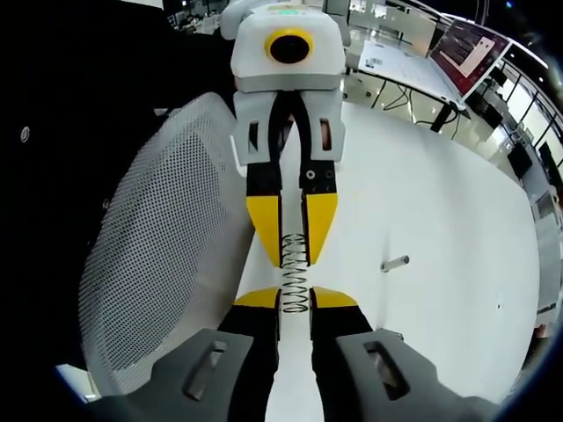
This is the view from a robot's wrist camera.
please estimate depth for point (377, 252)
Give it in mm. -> 250 millimeters.
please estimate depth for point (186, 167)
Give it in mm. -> 189 millimeters.
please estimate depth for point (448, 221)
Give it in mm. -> 269 millimeters.
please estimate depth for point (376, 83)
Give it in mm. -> 1985 millimeters.
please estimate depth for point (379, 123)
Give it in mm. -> 390 millimeters.
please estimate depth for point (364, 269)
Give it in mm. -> 240 millimeters.
